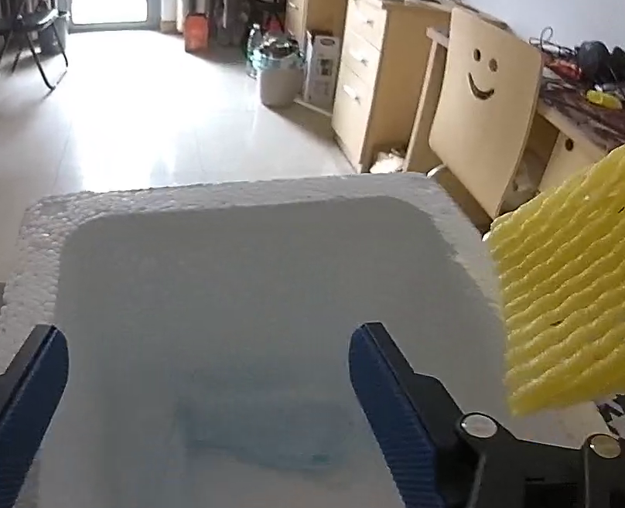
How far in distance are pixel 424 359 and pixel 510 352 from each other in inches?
2.99

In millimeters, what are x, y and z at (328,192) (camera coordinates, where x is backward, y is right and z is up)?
(-195, 7, 25)

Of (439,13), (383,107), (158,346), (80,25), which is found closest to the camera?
(158,346)

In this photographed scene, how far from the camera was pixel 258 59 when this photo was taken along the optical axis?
2.256 metres

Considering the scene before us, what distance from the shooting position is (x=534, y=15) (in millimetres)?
1502

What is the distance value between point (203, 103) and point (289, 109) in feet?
1.486

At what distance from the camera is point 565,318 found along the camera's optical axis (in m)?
0.115

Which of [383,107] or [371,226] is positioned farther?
[383,107]

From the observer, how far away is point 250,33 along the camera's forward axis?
256.9 centimetres

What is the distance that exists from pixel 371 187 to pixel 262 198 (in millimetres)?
49

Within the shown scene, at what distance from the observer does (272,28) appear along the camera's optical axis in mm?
2592

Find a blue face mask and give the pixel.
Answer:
(251,448)

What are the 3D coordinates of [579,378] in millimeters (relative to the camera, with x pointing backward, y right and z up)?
(-103, 68, -32)

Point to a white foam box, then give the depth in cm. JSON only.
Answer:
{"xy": [127, 208], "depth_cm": 16.3}

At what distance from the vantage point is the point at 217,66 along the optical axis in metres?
2.712

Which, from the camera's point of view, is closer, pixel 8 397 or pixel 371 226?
pixel 8 397

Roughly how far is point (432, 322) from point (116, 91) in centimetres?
252.4

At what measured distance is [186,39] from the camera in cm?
285.1

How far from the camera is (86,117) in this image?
79.96 inches
